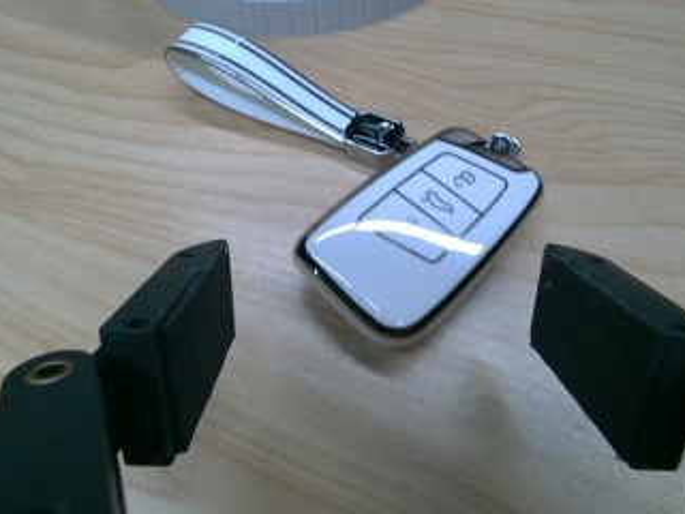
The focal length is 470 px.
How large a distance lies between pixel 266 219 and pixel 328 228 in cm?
3.4

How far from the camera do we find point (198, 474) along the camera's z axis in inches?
4.37

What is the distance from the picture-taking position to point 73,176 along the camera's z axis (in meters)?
0.159

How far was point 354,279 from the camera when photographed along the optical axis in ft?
0.377

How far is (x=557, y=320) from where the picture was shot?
9.0 cm

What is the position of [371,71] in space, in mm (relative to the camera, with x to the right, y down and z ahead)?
(11, -72, 179)

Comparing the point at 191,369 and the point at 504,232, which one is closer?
the point at 191,369

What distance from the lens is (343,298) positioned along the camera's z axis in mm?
114

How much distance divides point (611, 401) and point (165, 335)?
0.231 feet

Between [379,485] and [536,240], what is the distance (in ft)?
0.270

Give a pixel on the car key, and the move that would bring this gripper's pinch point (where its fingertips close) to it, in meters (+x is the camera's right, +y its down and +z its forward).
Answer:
(420,243), offset (0.010, -0.010, 0.006)

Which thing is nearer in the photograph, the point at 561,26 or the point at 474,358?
the point at 474,358

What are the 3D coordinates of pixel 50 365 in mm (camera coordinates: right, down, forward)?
(-40, 15, 64)

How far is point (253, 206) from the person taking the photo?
150mm

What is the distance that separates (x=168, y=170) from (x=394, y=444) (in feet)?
0.374

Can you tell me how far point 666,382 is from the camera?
0.066 meters

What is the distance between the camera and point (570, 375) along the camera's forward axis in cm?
8.6

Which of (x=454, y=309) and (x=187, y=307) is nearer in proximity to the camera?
(x=187, y=307)
